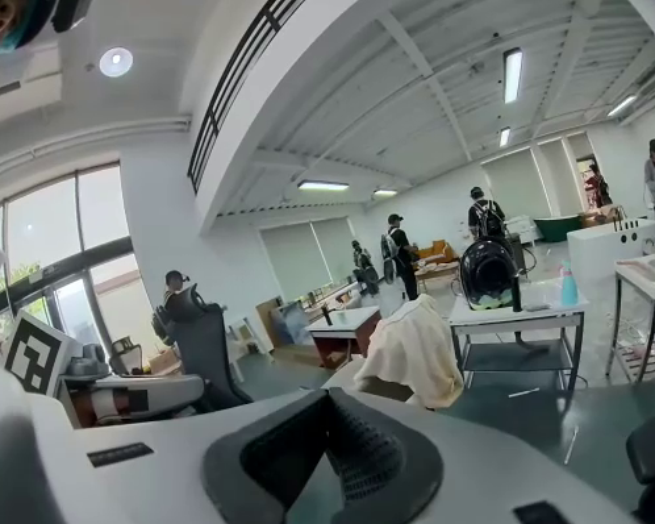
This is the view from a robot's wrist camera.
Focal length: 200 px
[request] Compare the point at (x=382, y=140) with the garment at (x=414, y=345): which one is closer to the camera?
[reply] The garment at (x=414, y=345).
